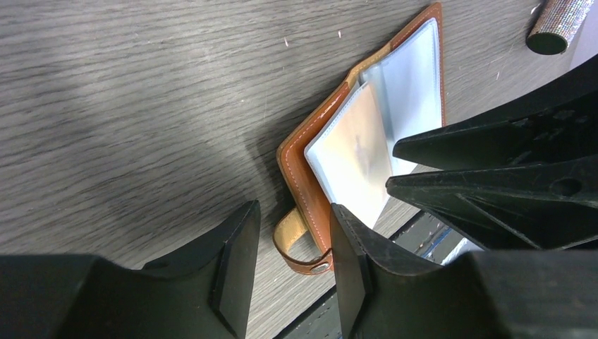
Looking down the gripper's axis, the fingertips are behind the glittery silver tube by 24.6 cm.
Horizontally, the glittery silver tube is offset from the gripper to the right.
